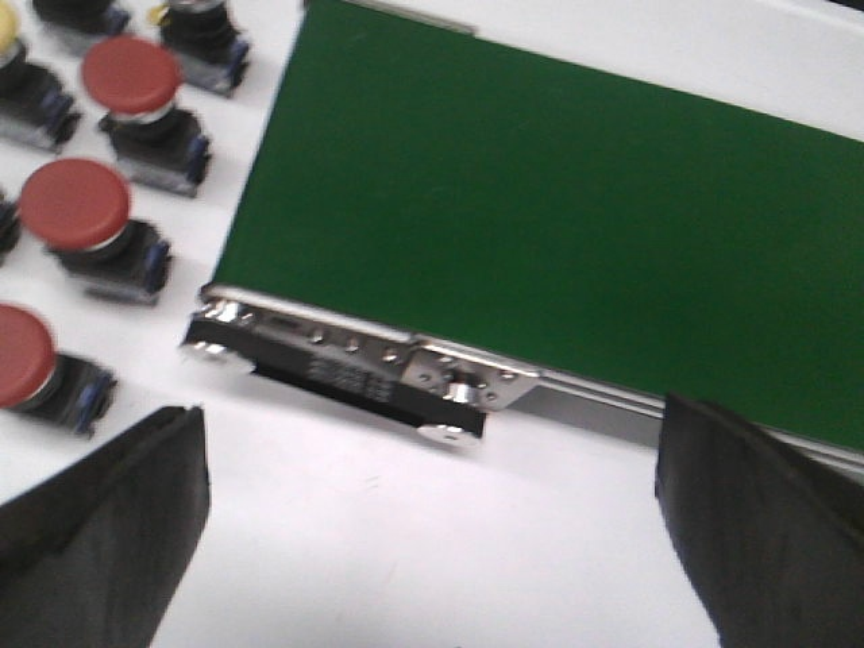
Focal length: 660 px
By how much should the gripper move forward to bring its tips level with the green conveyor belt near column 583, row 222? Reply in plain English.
The gripper's remaining advance to be level with the green conveyor belt near column 583, row 222 is 177 mm.
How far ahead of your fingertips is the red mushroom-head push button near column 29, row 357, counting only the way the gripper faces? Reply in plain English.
The remaining forward travel before the fingers are even with the red mushroom-head push button near column 29, row 357 is 106 mm.
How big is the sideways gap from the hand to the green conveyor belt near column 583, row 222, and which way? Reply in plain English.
For the fingers to line up with the green conveyor belt near column 583, row 222, the hand should shift 67 mm right.
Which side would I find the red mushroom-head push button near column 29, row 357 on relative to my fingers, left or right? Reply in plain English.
With respect to the fingers, the red mushroom-head push button near column 29, row 357 is located on the left.
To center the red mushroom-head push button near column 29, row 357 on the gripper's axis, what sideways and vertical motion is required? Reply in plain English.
In the gripper's frame, pointing the fingers straight at the red mushroom-head push button near column 29, row 357 calls for a shift of 132 mm left and 25 mm down.
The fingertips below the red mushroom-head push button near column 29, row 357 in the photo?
Yes.
